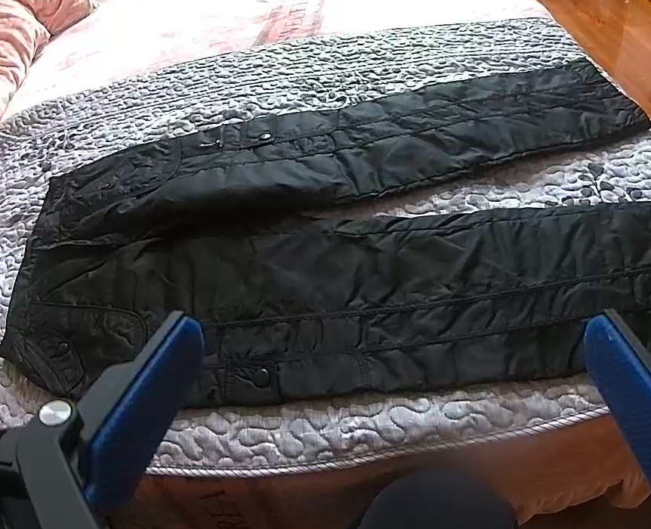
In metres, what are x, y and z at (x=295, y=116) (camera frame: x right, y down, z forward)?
(-0.047, -0.214, 0.661)

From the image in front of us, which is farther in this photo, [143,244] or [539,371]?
[143,244]

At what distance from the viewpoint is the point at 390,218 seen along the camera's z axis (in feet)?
1.678

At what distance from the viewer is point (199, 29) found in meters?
0.992

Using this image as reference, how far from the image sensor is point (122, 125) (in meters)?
0.757

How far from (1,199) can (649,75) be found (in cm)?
201.5

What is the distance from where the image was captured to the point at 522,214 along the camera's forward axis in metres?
0.483

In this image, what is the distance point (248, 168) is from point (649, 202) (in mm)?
503

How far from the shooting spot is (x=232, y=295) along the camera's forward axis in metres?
0.494

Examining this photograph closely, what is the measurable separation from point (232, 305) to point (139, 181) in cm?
25.2

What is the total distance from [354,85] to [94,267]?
1.583 feet

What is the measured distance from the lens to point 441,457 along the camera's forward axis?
0.388 meters

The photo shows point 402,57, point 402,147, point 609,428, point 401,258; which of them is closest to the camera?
point 609,428

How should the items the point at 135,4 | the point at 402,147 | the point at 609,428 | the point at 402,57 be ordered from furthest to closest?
the point at 135,4
the point at 402,57
the point at 402,147
the point at 609,428

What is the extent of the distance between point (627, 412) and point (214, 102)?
76.8 cm

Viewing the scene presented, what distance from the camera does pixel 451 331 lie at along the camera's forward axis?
0.434 m

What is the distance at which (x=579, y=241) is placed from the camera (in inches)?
17.40

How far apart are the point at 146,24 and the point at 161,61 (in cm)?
31.3

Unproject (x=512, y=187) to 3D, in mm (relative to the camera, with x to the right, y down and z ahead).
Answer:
(225, -89, 526)

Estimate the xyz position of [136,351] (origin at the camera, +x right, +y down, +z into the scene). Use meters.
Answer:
(-0.205, 0.098, 0.469)

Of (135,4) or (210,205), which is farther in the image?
(135,4)

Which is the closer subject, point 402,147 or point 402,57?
point 402,147

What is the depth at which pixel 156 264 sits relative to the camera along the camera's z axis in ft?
1.723
